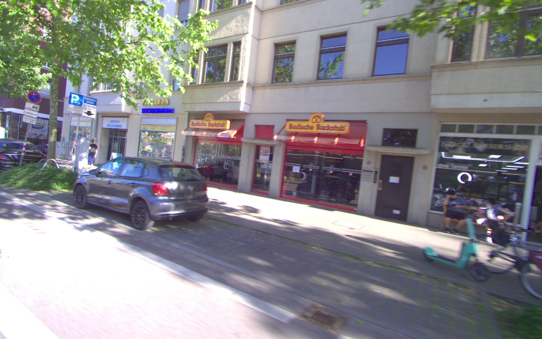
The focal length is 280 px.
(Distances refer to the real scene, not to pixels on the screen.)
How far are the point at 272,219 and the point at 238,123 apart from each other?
6995mm

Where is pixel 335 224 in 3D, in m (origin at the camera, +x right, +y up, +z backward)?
(1.86, -1.34, -8.16)

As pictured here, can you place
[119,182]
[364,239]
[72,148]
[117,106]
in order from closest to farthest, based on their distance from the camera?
[119,182] < [364,239] < [117,106] < [72,148]

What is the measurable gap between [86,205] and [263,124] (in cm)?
788

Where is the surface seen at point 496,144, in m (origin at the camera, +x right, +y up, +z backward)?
(6.84, 0.96, -8.48)

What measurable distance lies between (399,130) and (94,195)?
956 cm

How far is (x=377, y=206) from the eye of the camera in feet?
33.9

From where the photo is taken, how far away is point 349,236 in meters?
7.06

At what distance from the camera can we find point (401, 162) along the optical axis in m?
9.95

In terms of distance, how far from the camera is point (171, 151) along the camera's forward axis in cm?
1610

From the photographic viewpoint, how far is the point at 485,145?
8.67 metres

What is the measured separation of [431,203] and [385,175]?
1731 millimetres

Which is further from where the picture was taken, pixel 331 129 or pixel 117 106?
pixel 117 106

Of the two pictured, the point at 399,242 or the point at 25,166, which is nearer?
the point at 399,242

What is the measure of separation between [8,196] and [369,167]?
11097mm

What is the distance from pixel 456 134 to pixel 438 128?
55 centimetres

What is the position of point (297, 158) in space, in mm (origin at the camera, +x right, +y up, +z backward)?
(1835, 1307, -19937)

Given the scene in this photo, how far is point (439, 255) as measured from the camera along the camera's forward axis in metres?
6.12

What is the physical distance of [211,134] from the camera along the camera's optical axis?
48.2 feet

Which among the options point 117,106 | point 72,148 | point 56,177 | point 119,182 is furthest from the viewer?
point 72,148

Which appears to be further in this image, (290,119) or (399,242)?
(290,119)

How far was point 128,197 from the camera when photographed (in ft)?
19.3

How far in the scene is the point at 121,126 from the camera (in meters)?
19.0
